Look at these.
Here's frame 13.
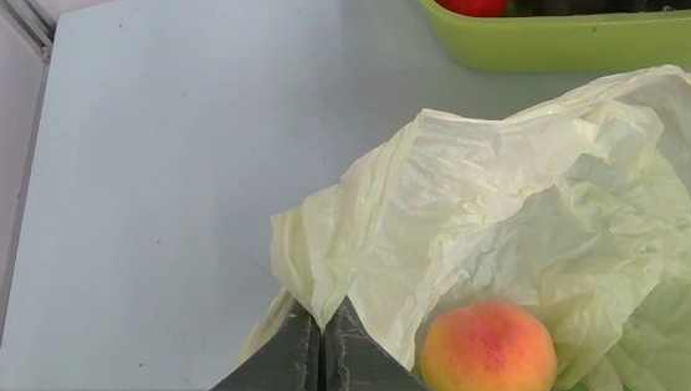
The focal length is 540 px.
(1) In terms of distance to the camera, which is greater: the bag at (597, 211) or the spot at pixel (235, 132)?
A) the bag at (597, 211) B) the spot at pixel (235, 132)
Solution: B
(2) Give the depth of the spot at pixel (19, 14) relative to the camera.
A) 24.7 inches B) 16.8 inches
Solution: A
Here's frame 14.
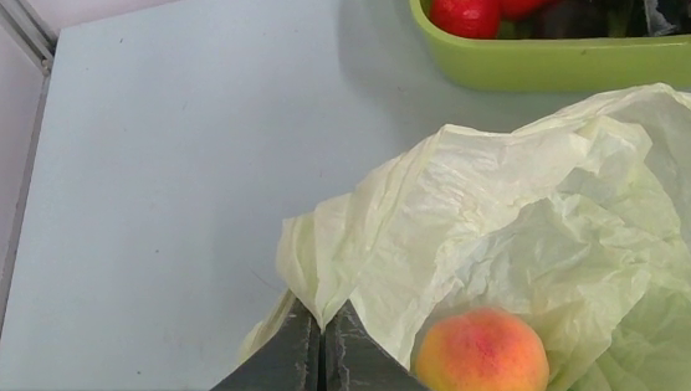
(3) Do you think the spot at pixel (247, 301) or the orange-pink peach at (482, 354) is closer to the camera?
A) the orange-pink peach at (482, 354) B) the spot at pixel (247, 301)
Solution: A
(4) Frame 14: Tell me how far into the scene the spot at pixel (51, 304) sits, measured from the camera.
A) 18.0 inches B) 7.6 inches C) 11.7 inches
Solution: A
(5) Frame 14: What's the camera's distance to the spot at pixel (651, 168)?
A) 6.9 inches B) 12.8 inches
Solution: B
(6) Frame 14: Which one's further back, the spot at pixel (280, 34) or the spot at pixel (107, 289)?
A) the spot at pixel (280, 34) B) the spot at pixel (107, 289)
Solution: A
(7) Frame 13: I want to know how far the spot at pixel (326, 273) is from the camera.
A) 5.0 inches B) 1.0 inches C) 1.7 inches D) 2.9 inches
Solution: A
